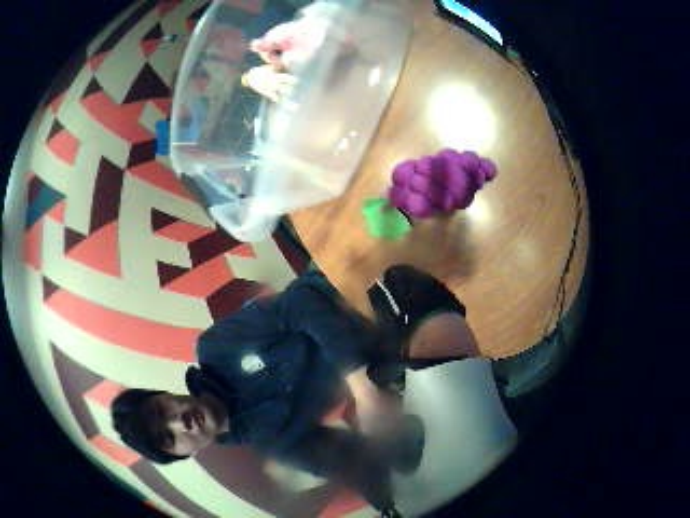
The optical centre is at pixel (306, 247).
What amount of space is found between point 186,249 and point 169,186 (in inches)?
28.36

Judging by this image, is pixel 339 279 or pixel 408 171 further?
pixel 339 279

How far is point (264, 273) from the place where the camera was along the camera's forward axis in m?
1.422

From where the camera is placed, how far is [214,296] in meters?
1.056

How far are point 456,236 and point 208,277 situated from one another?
1342mm

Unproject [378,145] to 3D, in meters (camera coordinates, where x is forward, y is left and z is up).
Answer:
(0.203, -0.103, 0.145)

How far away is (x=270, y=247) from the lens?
1.661 metres

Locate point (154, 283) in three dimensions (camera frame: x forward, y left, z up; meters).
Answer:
(0.846, 1.007, -0.242)

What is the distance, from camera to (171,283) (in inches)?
36.45

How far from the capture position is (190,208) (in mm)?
1342

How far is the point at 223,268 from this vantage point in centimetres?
123.2

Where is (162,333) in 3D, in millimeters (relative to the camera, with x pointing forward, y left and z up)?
(715, 846, -511)

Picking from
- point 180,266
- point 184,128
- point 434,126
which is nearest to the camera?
point 434,126

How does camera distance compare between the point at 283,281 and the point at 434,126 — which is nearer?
the point at 434,126

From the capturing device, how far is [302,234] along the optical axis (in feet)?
1.095

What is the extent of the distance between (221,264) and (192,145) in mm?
1164

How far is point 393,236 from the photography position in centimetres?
23.0

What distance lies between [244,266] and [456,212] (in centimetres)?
140.1

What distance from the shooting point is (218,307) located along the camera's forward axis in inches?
40.30

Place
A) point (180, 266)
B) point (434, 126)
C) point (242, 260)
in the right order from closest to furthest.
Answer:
point (434, 126), point (180, 266), point (242, 260)

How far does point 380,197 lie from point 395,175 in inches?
2.47

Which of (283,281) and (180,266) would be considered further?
(283,281)

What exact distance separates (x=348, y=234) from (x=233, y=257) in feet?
4.183
